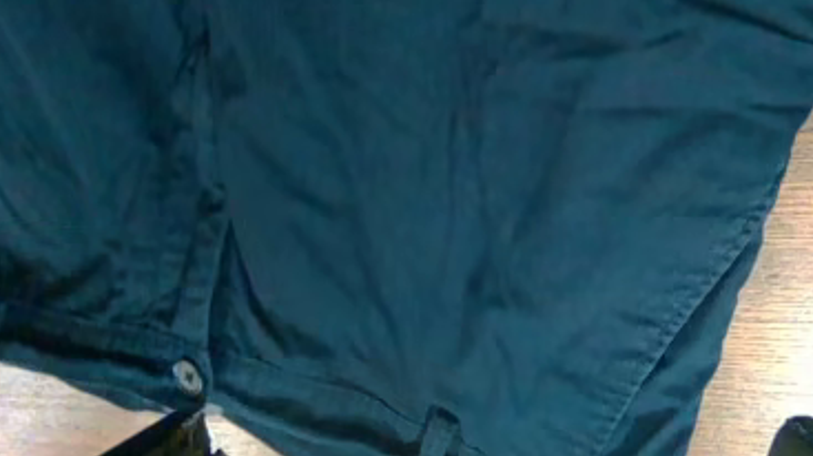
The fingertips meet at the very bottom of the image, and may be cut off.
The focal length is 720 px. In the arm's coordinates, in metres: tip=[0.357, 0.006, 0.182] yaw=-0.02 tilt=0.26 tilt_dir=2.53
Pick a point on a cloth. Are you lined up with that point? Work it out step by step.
Cloth: pixel (306, 80)
Where the gripper would land: (600, 145)
Offset right in the image: about -0.117 m
Offset up in the image: about 0.021 m
Image right, in the arm's axes = (cos(yaw), sin(yaw)) = (cos(-0.02), sin(-0.02)) = (1.000, -0.020)
Image up, in the arm's axes = (-sin(yaw), cos(yaw)) = (0.020, 1.000)
Move = offset right * image right + offset up * image up = -0.117 * (1.000, -0.020) + 0.021 * (0.020, 1.000) = (-0.117, 0.023) m
New position = tip + move = (0.357, 0.006) + (-0.117, 0.023) = (0.240, 0.029) m
Distance to move = sqrt((-0.117)^2 + 0.023^2) = 0.119 m
Lined up (within 0.02 m)? 0.119 >= 0.02, so no
